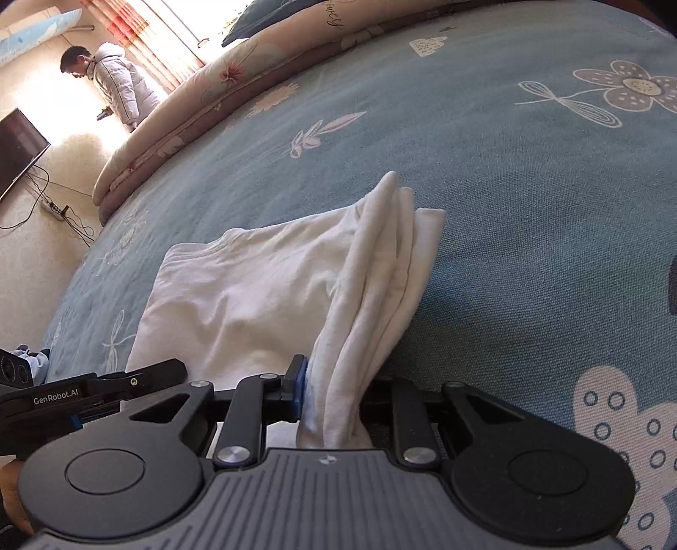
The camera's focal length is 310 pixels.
Is point (542, 264) out past 20 cm from the camera? Reply YES or NO. NO.
How far is point (238, 398) from where the picture was taken? Give it in cm. Number only. 8.0
I need to know which of point (116, 240) and point (550, 113) is farther from the camera. point (116, 240)
